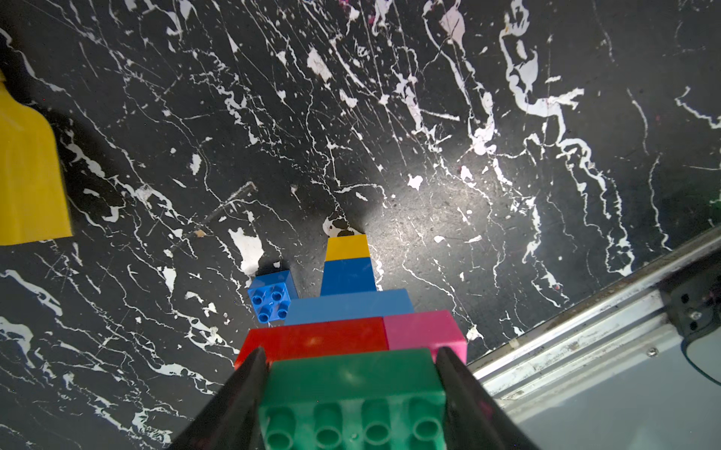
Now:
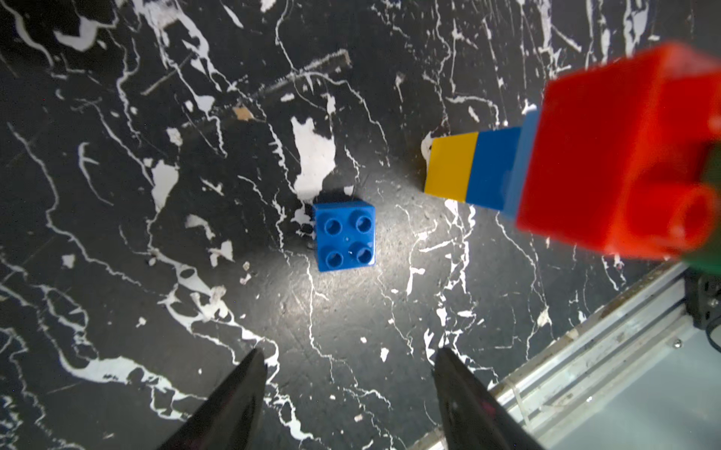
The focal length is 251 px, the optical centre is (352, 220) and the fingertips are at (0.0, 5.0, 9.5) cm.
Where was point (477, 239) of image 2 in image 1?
[389, 282]
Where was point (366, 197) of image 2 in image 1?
[290, 267]
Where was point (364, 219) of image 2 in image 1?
[275, 294]
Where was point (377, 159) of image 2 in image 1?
[291, 242]
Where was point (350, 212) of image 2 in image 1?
[269, 288]
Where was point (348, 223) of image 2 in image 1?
[268, 295]
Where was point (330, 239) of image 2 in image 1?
[258, 306]
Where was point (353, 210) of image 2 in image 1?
[270, 286]
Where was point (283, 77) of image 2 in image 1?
[216, 208]
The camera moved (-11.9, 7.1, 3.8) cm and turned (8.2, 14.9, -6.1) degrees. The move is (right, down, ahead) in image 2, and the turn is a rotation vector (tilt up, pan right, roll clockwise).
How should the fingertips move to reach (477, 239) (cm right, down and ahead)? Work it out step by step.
Match in image 1: (389, 282)
Lens distortion: small
With the camera's turn undone = (389, 282) rotated by (-8.2, -14.9, 6.1) degrees = (314, 322)
Disparity in x = 314 - 477 = -163 px
Pixels from centre = 314 - 352 = -38 px
Depth = (focal length × move right - pixels from centre × move ahead) / disparity = (251 × (-11.9) - (-38) × 3.8) / (-163) = (-2986.9 - (-144.4)) / (-163) = -2842.5 / (-163) = 17.4 cm
Right of the camera = (x - centre x) × depth / focal length = (477 - 352) × 17.4 / 251 = 8.7 cm
Down from the camera = (y - centre y) × depth / focal length = (239 - 220) × 17.4 / 251 = 1.3 cm
From the fingertips = (right, down, depth) - fingertips = (8.7, 1.3, 17.4) - (0.0, 5.0, 9.5) = (8.7, -3.7, 7.9) cm
Would closing now pinch that exact spot? no
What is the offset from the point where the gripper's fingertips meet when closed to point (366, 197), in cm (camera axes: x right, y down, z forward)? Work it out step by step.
Match in image 1: (290, 267)
Lens distortion: small
With the camera's turn undone = (290, 267) rotated by (-8.2, -14.9, 6.1) degrees = (202, 301)
Disparity in x = 202 - 366 = -164 px
Pixels from centre = 202 - 352 = -150 px
Depth = (focal length × move right - pixels from centre × move ahead) / disparity = (251 × (-11.9) - (-150) × 3.8) / (-164) = (-2986.9 - (-570)) / (-164) = -2416.9 / (-164) = 14.7 cm
Right of the camera = (x - centre x) × depth / focal length = (366 - 352) × 14.7 / 251 = 0.8 cm
Down from the camera = (y - centre y) × depth / focal length = (197 - 220) × 14.7 / 251 = -1.3 cm
From the fingertips = (right, down, depth) - fingertips = (0.8, -1.3, 14.7) - (0.0, 5.0, 9.5) = (0.8, -6.3, 5.2) cm
Would closing now pinch that exact spot? no
